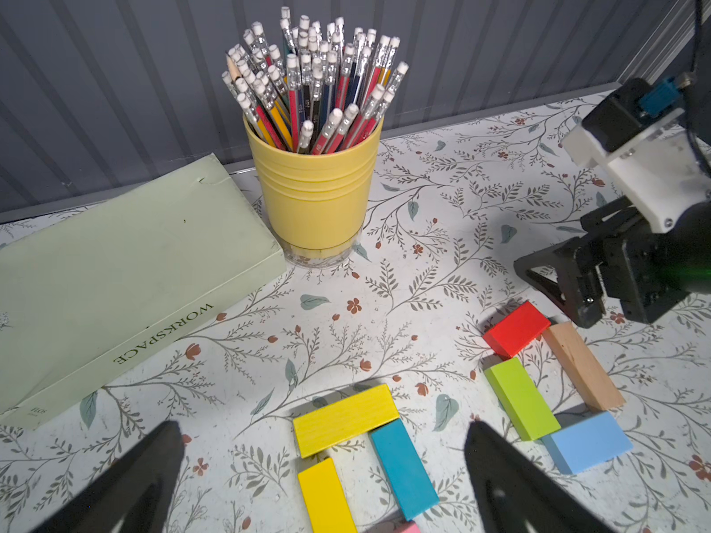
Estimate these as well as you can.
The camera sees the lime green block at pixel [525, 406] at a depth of 0.261 meters.
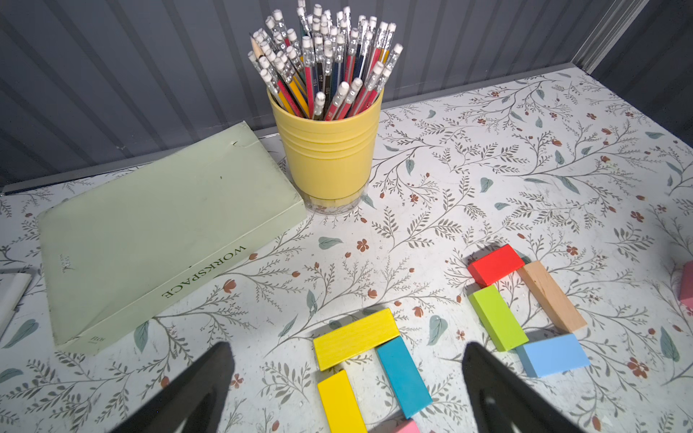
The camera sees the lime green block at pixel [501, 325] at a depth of 0.263 meters.
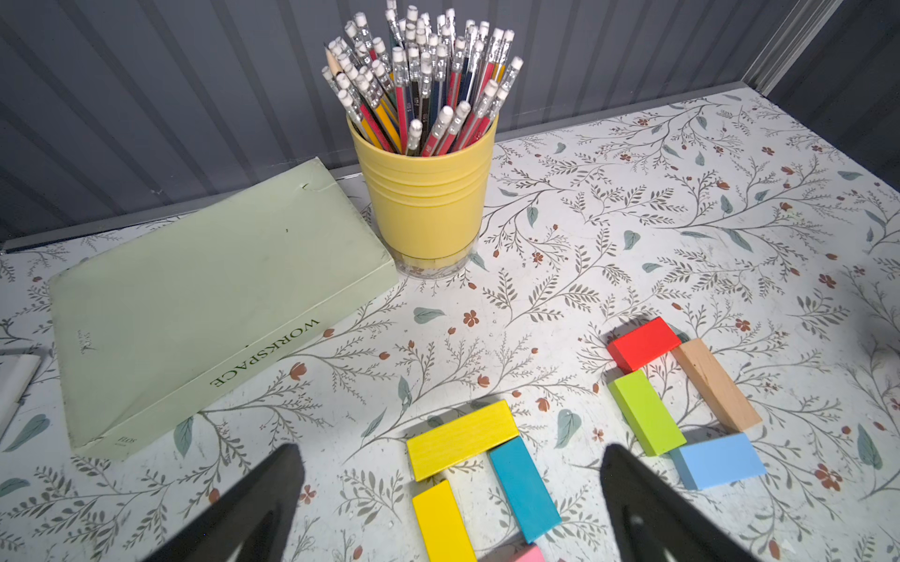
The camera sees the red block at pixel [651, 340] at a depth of 0.298 meters.
